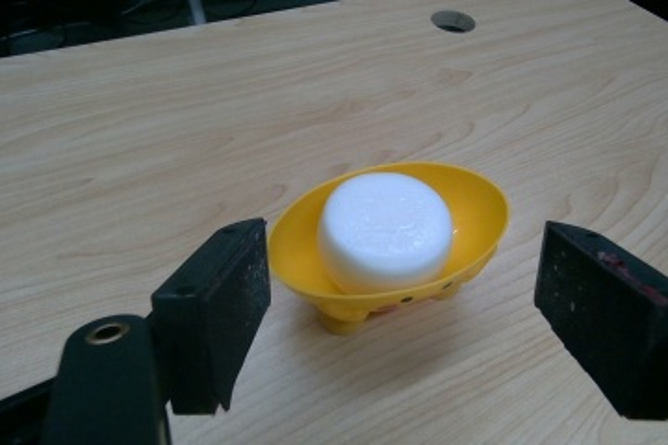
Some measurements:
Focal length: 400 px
the white soap bar seen at (x=386, y=227) to the yellow dish seen at (x=474, y=199) straight line - 6.5 cm
the white soap bar aperture needed - 6.2 cm
lens-to-yellow dish distance - 22.5 cm
estimated depth of the white soap bar - 18.7 cm
